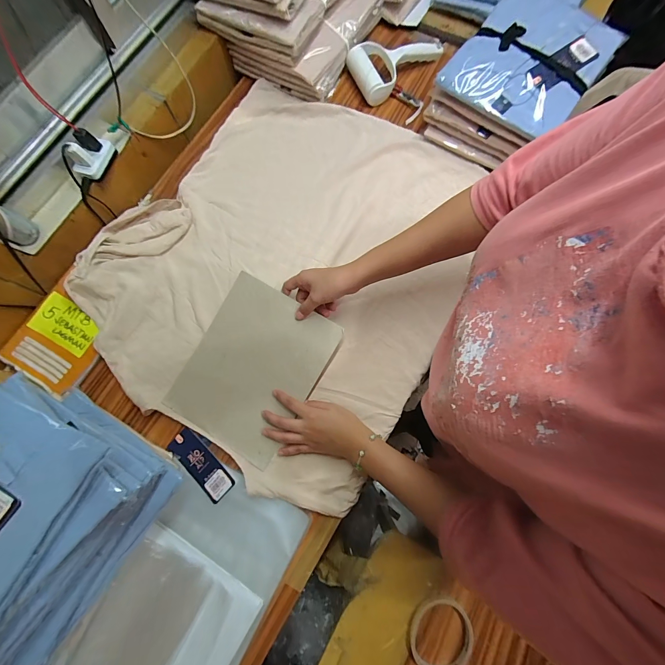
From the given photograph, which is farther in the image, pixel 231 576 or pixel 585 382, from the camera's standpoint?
pixel 231 576

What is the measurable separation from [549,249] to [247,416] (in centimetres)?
44.3

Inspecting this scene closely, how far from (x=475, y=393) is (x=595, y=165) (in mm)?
177

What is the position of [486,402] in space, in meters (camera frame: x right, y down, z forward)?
(0.116, 0.053, 0.235)

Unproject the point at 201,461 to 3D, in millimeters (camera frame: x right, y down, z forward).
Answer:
(-204, 202, 480)

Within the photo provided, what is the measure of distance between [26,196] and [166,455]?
47.4 cm

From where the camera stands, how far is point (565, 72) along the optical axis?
0.52 m

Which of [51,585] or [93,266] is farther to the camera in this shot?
[93,266]

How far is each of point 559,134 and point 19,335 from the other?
2.683 feet

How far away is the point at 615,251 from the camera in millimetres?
193

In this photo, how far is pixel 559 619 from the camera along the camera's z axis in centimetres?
20.3

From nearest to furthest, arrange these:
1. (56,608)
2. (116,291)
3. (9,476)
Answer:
(9,476)
(56,608)
(116,291)

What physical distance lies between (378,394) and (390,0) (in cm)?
79.2

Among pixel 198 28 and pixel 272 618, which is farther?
pixel 198 28

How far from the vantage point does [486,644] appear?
0.42 meters

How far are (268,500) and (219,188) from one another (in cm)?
55.3

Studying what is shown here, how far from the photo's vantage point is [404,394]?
0.50 meters

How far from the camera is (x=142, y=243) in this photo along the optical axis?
1.799ft

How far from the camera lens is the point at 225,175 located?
1.968 feet

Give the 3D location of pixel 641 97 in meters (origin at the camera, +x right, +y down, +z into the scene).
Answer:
(0.222, -0.168, 0.230)

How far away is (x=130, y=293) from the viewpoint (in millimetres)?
538

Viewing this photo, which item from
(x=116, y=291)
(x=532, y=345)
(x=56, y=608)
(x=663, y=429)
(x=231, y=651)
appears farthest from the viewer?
(x=116, y=291)

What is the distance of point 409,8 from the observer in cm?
67.5
